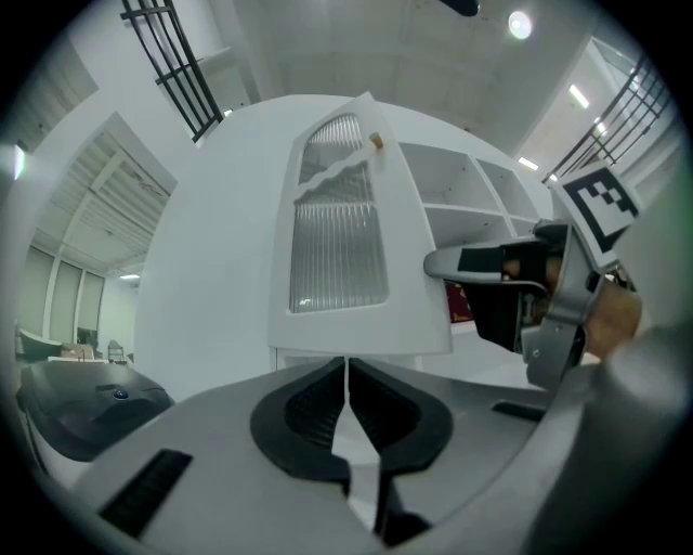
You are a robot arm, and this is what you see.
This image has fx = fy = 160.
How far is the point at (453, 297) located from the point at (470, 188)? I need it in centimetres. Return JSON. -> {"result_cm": 46.3}
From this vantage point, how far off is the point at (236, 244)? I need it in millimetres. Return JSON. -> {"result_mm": 557}
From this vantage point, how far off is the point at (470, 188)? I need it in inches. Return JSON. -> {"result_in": 20.9}
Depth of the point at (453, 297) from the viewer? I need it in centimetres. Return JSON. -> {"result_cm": 50.9}
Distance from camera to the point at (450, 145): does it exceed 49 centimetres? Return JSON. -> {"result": true}
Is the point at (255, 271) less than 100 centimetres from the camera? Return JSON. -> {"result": true}
